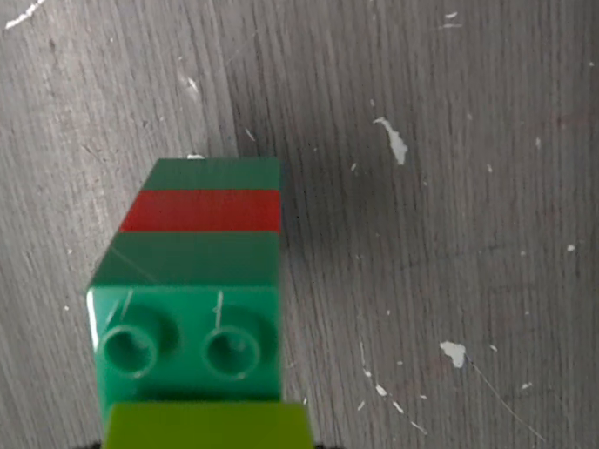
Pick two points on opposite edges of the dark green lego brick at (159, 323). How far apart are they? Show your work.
True span ≈ 2.9 cm
Opposite edges: (93, 325), (280, 321)
Span in pixels = √((280 - 93)² + (325 - 321)²) = 187 px
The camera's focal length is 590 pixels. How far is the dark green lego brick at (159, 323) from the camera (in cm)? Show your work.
Depth = focal length × true span / span in pixels = 590 × 2.9 / 187 = 9.1 cm
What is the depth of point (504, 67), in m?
0.170
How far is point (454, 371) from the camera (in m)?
0.201
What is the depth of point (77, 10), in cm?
17.9
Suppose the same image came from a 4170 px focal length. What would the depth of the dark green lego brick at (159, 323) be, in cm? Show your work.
Depth = focal length × true span / span in pixels = 4170 × 2.9 / 187 = 64.7 cm
